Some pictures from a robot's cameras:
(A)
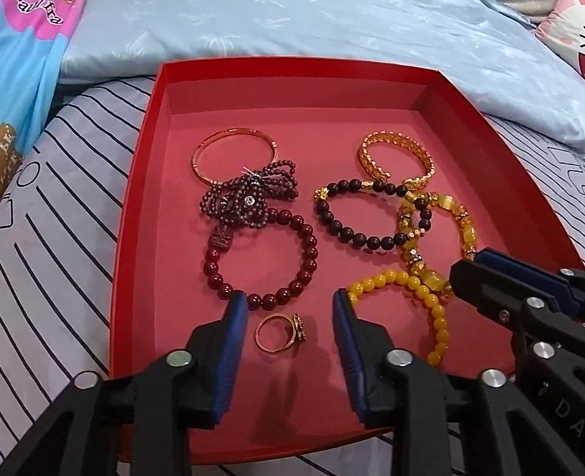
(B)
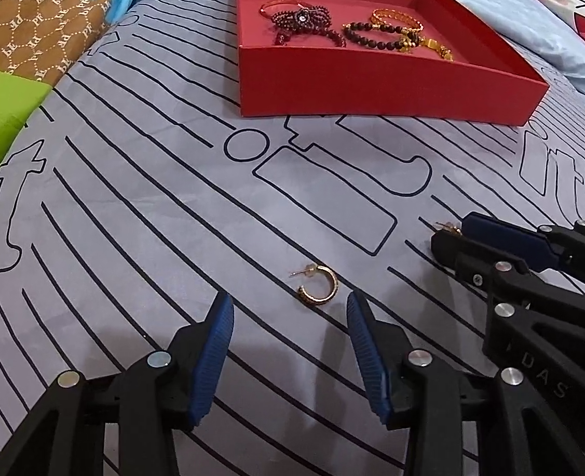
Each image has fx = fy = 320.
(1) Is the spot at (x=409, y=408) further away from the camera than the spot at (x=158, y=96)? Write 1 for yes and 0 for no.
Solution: 0
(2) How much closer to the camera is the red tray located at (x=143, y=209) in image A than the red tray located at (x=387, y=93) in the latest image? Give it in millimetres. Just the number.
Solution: 27
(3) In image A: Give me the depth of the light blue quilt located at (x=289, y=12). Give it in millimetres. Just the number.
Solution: 308
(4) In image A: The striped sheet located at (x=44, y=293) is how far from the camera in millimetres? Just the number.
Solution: 141
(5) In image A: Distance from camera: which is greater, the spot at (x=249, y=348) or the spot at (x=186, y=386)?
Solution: spot at (x=249, y=348)
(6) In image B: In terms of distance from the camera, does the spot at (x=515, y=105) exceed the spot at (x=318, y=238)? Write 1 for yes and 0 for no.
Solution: 1
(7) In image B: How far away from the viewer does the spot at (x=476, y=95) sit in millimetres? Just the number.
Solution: 181
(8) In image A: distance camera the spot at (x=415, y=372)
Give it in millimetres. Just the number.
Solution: 72
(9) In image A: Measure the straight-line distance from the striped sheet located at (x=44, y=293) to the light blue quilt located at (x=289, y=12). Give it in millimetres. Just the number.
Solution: 369
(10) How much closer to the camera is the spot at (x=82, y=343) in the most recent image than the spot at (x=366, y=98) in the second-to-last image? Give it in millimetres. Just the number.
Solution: 143
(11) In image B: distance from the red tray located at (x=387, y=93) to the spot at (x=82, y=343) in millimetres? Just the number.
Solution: 213
